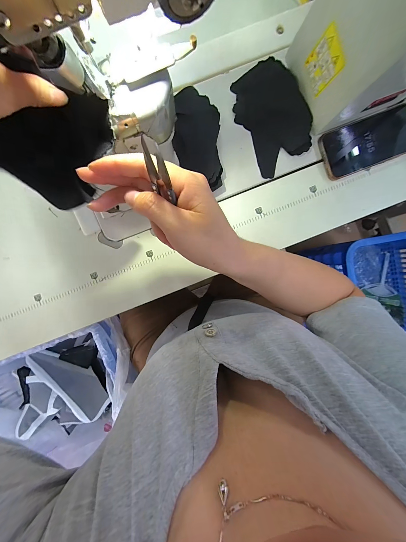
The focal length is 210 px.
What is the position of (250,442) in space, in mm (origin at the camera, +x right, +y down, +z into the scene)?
(37, 134, 169)

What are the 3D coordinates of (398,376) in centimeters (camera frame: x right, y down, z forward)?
(16.6, 8.9, 18.3)

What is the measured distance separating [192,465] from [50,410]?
0.648m

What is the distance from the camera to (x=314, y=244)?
1277 mm

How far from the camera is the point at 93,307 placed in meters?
0.356

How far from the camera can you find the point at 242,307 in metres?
0.443

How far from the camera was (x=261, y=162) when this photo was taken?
0.359 meters

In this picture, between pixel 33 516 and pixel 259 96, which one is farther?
pixel 259 96

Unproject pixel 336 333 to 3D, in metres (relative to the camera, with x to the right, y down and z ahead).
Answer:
(0.152, 0.071, 0.244)

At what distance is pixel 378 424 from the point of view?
153 millimetres

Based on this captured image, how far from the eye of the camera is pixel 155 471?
164mm

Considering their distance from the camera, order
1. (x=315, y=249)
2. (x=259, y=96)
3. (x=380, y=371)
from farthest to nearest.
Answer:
1. (x=315, y=249)
2. (x=259, y=96)
3. (x=380, y=371)

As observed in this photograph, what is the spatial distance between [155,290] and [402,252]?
3.141 feet

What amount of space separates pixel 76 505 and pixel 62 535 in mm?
16

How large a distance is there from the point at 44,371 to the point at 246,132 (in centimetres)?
72.9

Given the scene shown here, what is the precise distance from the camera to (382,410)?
161mm

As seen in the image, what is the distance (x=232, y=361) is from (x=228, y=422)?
0.166 ft

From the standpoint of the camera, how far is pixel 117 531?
0.143 m

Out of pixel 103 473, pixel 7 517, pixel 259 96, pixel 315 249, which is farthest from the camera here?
pixel 315 249

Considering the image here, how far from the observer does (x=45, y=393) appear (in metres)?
0.608

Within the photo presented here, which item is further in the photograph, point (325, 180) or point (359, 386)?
point (325, 180)

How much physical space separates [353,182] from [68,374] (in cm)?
80.2
